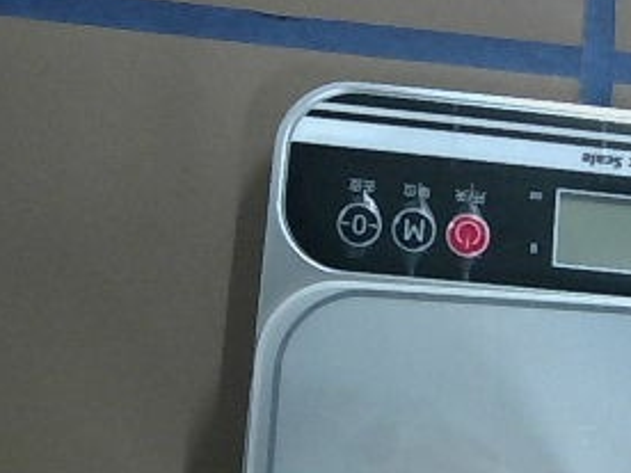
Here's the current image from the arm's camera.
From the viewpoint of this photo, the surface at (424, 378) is 10.5 inches away.
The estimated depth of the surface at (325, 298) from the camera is 10.6 inches.
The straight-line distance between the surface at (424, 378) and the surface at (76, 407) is 3.8 inches.
